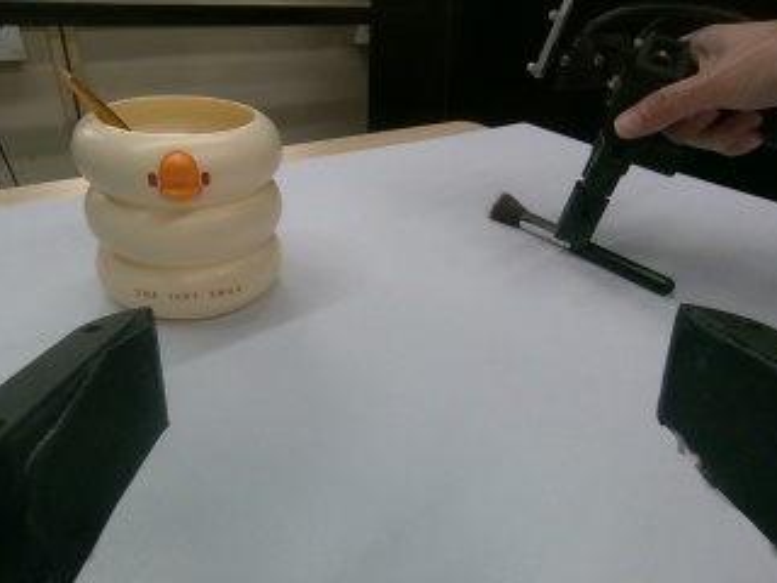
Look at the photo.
Question: How wide must the gripper open to fit around the cup at (176, 207)?
Options: 9.6 centimeters | 17.3 centimeters
Answer: 9.6 centimeters

Question: camera to the brush at (520, 219) distance pls
Options: 40.9 centimeters | 59.5 centimeters
Answer: 40.9 centimeters

Question: Depth reading at the cup at (176, 207)?
Options: 24.4 centimeters | 53.4 centimeters | 36.1 centimeters | 79.0 centimeters
Answer: 24.4 centimeters

